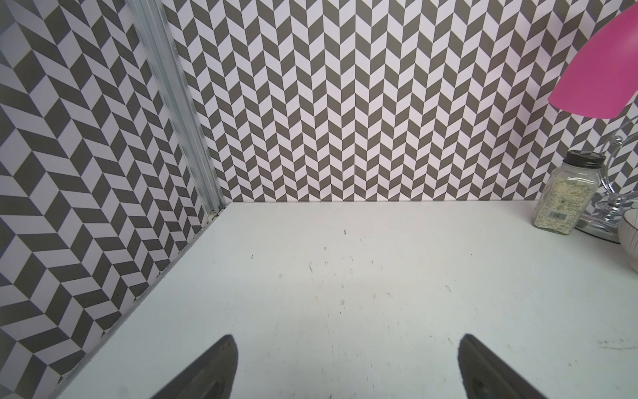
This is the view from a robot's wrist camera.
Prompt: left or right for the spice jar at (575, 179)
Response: It's right for the spice jar at (575, 179).

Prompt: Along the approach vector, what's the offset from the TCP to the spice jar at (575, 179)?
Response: 24.8 cm more.

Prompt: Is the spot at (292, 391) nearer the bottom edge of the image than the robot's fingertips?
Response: Yes.

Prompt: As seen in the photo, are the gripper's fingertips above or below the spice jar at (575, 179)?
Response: In the photo, the gripper's fingertips are below the spice jar at (575, 179).

